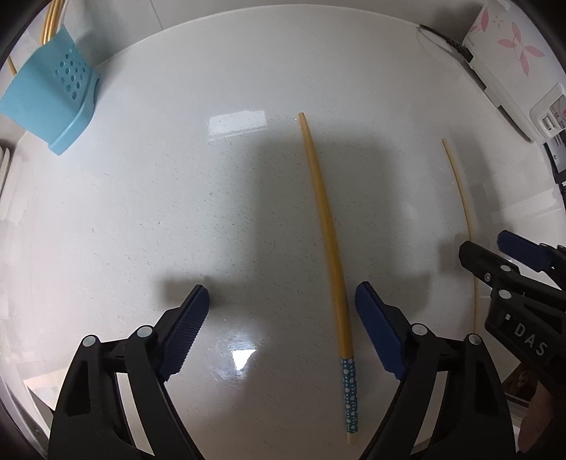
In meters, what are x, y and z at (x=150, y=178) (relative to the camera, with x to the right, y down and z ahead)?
(-0.096, -0.040, 0.136)

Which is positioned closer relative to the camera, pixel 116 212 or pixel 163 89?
pixel 116 212

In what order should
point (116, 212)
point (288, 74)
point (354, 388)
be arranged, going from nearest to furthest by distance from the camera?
point (354, 388)
point (116, 212)
point (288, 74)

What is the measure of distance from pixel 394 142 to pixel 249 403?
21.0cm

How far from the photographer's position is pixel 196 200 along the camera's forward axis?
0.132 metres

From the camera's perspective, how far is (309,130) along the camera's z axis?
140 mm

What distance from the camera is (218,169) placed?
0.135 metres

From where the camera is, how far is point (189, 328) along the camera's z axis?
86 mm

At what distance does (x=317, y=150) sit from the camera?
0.137 m

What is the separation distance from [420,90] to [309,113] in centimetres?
13.7

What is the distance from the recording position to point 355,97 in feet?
0.483

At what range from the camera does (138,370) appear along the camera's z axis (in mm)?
47

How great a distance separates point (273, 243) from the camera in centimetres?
12.6

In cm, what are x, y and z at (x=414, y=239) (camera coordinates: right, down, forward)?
(8.9, 0.4, 12.5)

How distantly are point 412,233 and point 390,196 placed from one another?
29 millimetres

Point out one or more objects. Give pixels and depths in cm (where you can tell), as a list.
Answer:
- blue perforated holder (53, 106)
- white countertop (142, 212): 13.1 cm
- yellow chopstick (329, 230): 12.6 cm

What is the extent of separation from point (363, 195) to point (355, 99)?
0.285 feet

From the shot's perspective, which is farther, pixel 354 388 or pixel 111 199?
pixel 111 199
